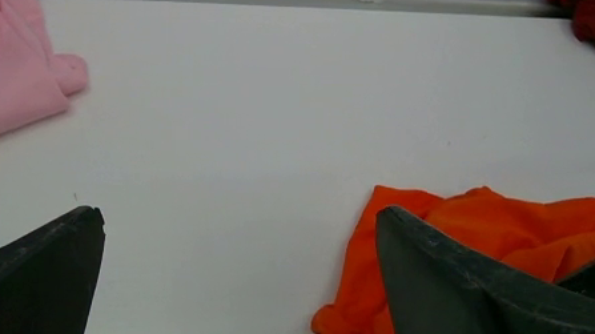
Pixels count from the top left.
Is the orange cloth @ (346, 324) less than 10 cm from the gripper's fingertips? nope
